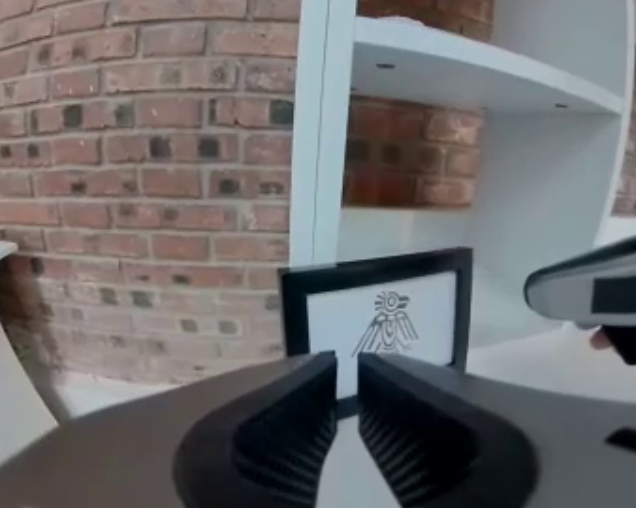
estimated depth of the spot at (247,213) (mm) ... 487
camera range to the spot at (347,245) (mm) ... 436
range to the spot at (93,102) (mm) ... 377
